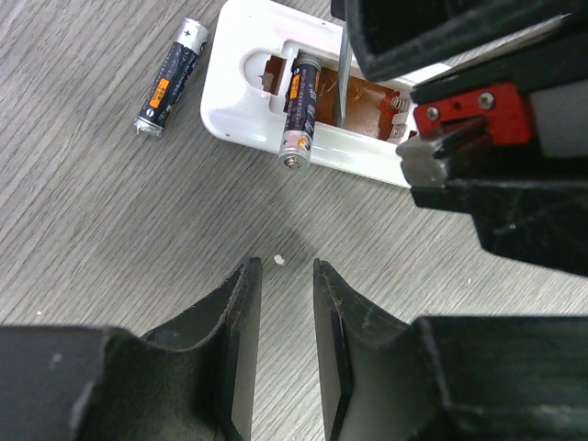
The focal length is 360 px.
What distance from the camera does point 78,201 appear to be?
0.439ft

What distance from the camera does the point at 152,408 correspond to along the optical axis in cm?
4.0

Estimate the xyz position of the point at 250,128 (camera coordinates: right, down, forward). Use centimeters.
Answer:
(-1.6, -3.4, 13.1)

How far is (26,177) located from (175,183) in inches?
2.03

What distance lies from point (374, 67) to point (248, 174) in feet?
0.316

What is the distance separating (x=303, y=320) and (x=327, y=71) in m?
0.105

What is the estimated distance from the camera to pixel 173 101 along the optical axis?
0.127 m

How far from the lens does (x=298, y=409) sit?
17.1 centimetres

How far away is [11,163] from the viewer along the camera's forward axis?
12.7cm

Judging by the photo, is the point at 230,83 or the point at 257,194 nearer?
the point at 230,83

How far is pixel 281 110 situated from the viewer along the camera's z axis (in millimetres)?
132

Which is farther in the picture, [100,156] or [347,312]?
[100,156]

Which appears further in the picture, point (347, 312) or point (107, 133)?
point (107, 133)

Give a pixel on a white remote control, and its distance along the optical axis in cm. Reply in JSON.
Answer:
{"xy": [248, 87], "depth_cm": 12.8}

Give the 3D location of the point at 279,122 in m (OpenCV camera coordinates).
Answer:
(-0.006, -0.037, 0.132)

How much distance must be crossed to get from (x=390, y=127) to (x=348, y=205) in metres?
0.036

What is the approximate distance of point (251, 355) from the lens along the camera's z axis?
0.105 meters

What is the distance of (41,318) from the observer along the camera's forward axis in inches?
5.47
